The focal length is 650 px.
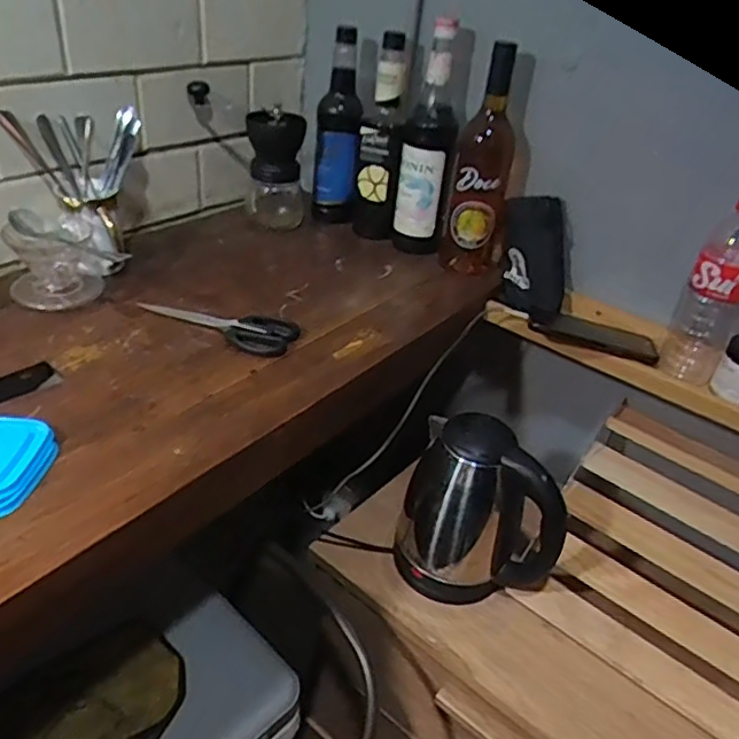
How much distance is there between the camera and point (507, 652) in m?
0.794

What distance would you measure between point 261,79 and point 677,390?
73.8cm

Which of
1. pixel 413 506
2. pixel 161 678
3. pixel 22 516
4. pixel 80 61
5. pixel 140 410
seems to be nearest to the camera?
pixel 22 516

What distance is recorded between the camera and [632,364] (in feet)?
2.597

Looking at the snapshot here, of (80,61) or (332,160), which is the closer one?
(80,61)

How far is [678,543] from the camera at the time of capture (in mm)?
838

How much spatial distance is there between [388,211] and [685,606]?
2.164 feet

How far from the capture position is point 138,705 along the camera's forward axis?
0.642 meters

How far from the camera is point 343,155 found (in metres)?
0.943

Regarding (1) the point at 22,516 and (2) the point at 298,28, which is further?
(2) the point at 298,28

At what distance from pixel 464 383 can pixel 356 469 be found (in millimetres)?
255

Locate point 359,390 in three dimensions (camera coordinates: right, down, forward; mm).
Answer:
(-14, 30, 925)

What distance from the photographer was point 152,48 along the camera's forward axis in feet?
2.703

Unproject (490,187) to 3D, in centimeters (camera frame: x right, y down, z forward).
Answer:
(15.3, -23.1, 82.3)

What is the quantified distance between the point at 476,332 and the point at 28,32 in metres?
0.685

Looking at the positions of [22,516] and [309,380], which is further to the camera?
[309,380]

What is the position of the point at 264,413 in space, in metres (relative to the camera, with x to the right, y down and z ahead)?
(-0.100, 0.042, 0.620)

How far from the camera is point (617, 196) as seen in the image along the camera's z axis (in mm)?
733

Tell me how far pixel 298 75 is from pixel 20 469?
783 millimetres

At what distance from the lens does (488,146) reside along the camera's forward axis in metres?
0.824

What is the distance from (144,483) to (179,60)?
60.7cm

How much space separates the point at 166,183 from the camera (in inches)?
36.45

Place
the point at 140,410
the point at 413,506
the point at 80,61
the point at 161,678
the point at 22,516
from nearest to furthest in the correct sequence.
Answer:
the point at 22,516
the point at 140,410
the point at 161,678
the point at 80,61
the point at 413,506
